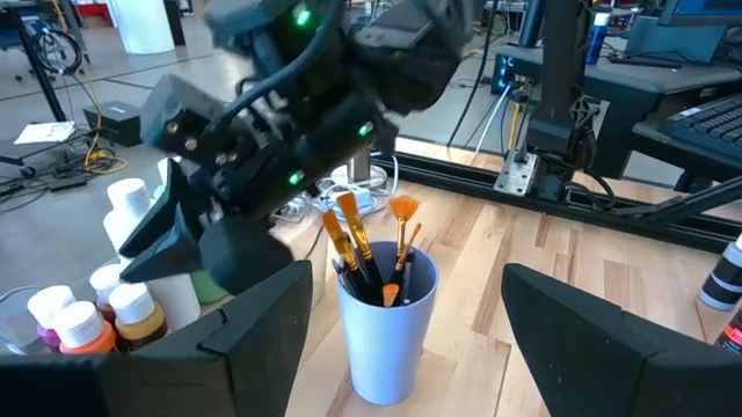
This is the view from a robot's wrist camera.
How should the TCP move, along its own three axes, to reach the white cup at (388, 313)?
Left 0.1 cm, down 9.5 cm and forward 11.8 cm.

